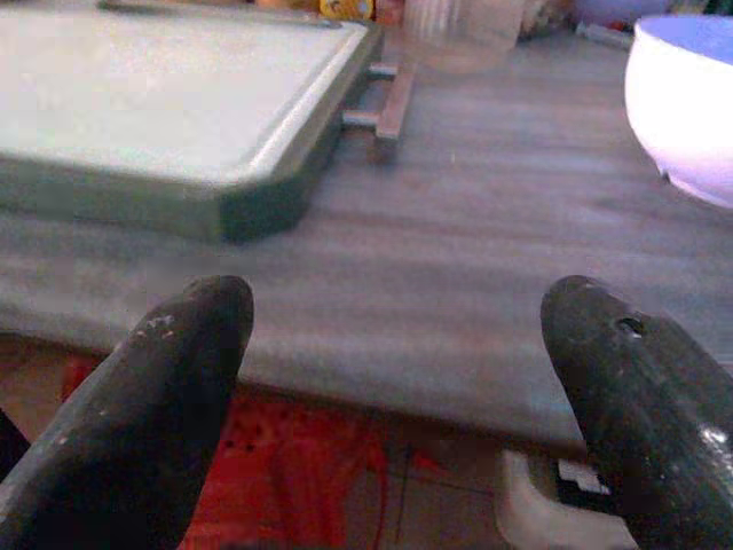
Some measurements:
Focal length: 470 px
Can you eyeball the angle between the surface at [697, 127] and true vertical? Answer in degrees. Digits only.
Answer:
17
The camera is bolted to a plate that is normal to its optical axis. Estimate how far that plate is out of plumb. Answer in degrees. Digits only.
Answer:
41
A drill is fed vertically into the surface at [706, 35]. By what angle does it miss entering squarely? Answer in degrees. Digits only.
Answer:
62
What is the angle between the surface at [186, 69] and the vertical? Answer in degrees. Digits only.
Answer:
89
